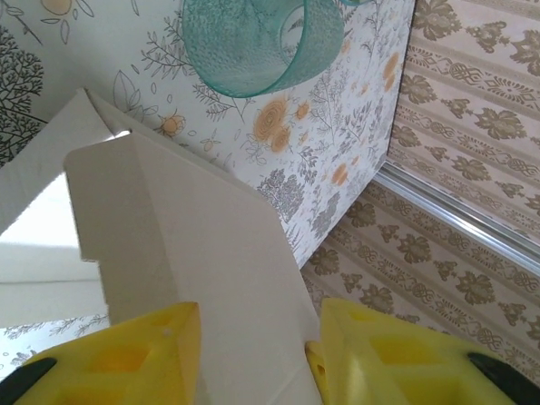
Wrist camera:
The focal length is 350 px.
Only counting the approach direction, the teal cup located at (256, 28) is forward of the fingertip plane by 20.7 cm.
